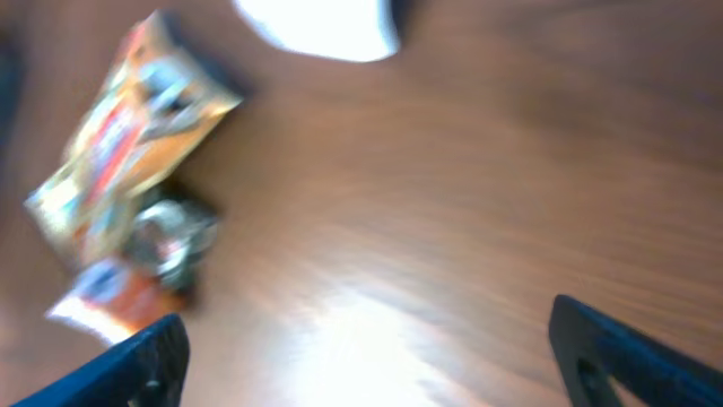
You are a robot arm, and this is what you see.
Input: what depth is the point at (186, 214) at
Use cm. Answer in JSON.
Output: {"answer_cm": 29.3}
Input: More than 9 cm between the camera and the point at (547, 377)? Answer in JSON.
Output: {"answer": true}
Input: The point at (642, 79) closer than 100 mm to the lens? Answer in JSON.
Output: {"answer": false}
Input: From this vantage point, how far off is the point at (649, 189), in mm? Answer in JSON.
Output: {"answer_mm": 197}
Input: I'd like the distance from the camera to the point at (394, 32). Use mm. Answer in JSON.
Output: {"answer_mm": 249}
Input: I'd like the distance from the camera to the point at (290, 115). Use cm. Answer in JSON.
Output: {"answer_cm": 28.0}
